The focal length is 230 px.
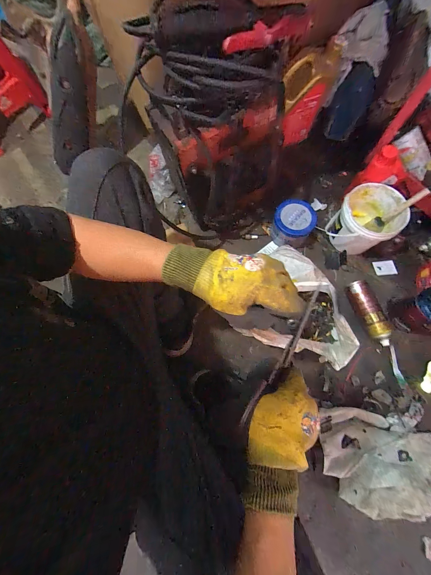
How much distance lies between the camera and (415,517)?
0.52 m

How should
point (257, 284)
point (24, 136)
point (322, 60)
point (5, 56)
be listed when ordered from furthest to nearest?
point (24, 136)
point (5, 56)
point (322, 60)
point (257, 284)

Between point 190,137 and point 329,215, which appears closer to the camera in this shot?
point 190,137

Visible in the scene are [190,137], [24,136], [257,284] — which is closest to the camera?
[257,284]

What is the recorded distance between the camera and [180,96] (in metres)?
0.46

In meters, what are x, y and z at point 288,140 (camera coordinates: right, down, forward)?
(0.278, -0.561, 0.884)

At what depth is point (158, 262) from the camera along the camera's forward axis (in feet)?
0.99

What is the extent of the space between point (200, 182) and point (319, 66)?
17.96 inches

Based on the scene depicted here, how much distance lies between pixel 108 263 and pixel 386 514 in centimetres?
81.1

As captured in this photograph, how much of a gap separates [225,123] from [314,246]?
45.3cm

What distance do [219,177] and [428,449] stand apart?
834 mm

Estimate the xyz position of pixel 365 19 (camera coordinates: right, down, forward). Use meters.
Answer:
(0.391, -0.699, 0.600)

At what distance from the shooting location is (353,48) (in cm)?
65.1

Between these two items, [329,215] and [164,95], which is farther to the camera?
[329,215]

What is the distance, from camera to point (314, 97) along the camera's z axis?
68.1 centimetres

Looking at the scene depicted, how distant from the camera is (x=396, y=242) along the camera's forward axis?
2.213 feet

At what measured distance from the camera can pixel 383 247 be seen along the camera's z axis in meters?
0.71

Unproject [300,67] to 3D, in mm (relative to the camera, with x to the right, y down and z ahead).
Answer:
(224, -581, 610)

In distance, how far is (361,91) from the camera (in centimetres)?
68.6

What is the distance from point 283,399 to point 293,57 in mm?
836

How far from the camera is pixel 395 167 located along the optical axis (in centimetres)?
60.2

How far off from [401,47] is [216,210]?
60.9 cm

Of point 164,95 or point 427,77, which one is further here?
point 427,77
